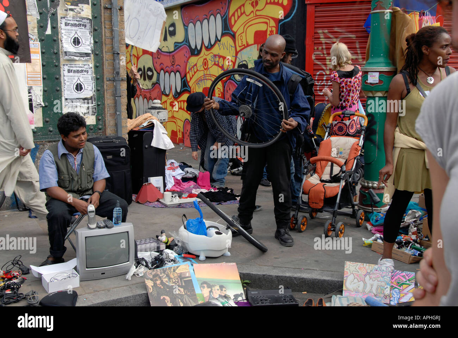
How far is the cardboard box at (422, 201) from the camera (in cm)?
530.9
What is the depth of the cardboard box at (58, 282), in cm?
370.7
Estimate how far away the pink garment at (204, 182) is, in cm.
762.5
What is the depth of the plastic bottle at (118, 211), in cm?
410.9
